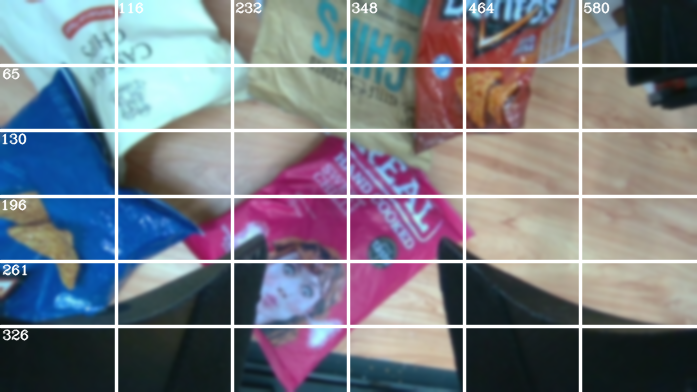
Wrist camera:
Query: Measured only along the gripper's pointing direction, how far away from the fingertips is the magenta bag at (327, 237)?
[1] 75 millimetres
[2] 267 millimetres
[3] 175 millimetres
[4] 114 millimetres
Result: 4
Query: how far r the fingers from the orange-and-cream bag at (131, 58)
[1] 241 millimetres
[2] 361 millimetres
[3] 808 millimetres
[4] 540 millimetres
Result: 1
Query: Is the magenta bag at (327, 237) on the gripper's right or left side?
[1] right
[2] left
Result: 2
